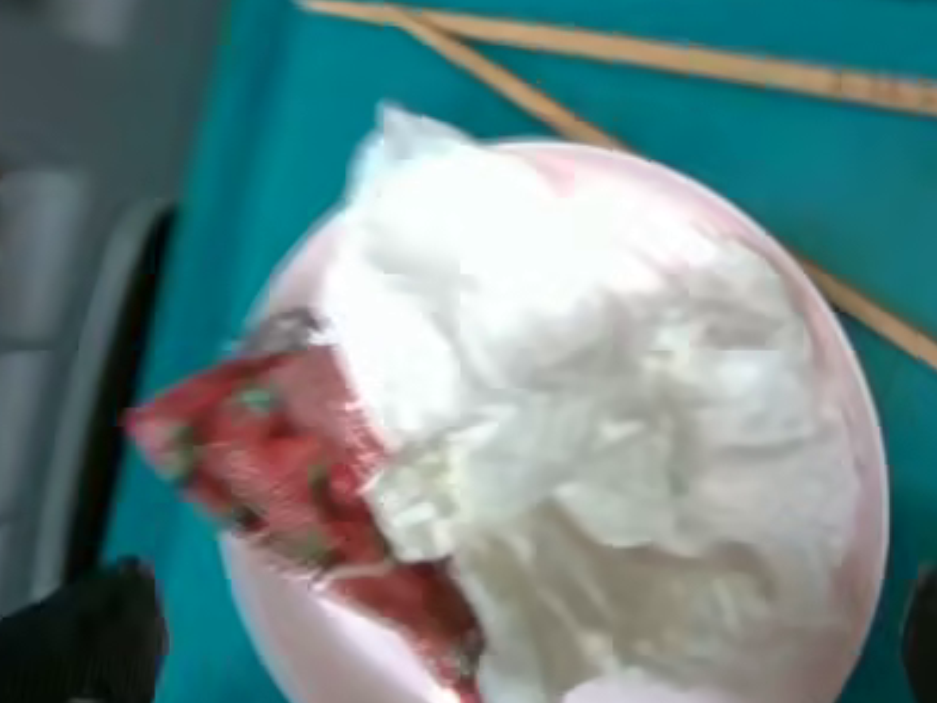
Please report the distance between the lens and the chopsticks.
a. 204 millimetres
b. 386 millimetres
a
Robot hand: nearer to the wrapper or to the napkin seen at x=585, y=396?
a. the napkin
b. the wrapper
a
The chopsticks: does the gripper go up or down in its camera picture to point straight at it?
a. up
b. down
a
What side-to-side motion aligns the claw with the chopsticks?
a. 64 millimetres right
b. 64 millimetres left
a
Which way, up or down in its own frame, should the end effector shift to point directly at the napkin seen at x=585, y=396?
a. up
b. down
b
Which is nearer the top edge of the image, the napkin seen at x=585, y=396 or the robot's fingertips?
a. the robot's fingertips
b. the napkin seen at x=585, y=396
b
